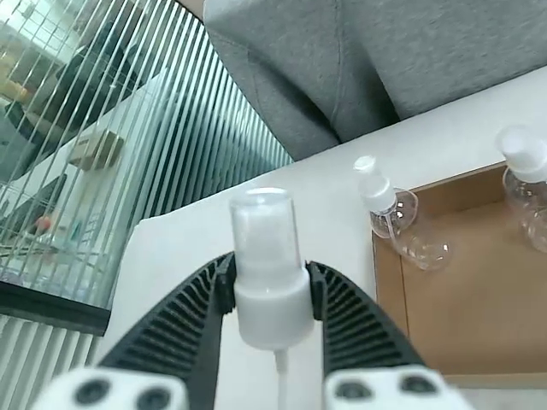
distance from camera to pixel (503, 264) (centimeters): 30.7
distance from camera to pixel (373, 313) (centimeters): 10.0
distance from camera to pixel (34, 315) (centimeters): 60.6
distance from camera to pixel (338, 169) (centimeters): 47.8
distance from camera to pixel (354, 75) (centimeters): 47.8
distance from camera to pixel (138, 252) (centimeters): 70.2
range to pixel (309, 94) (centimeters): 52.4
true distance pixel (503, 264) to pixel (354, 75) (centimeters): 28.2
